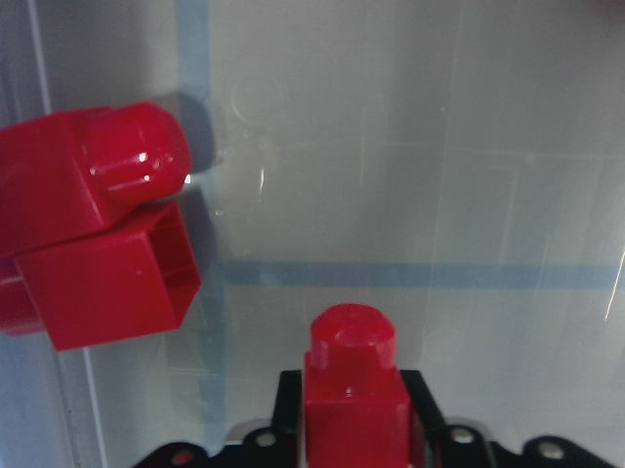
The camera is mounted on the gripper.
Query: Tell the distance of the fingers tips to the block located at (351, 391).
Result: 2.6 cm
